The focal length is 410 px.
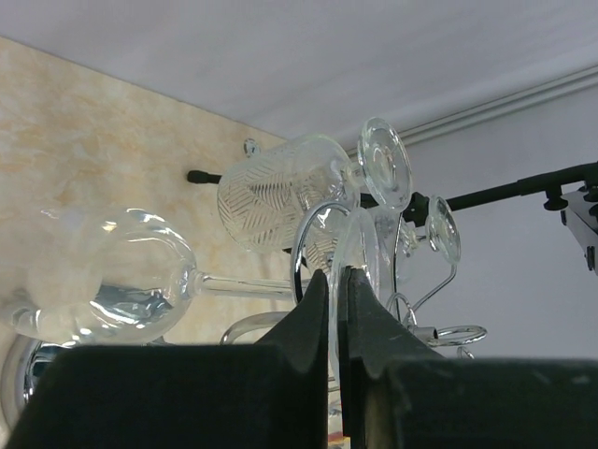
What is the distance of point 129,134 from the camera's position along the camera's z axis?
20.04 inches

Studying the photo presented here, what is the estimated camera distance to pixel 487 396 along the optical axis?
0.037 metres

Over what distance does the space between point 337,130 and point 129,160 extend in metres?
0.429

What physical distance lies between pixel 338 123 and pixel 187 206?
354 millimetres

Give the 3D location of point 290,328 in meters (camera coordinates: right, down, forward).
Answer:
(-0.002, 0.023, 0.090)

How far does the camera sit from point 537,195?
739mm

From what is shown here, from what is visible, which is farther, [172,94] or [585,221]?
[172,94]

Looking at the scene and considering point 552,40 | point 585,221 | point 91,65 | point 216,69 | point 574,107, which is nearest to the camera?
point 585,221

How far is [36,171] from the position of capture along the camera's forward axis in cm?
41.3

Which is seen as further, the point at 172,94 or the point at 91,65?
the point at 172,94

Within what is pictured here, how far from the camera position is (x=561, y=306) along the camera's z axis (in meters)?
0.709

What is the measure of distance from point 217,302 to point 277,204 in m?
0.354

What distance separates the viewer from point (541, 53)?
616 millimetres

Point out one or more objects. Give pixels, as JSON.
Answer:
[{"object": "hanging wine glass", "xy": [79, 276]}]

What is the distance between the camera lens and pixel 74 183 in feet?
1.442

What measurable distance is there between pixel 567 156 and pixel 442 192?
247mm

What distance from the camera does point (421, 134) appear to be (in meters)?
0.856

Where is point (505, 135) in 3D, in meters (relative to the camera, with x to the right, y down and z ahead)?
(0.420, -0.182, 0.778)
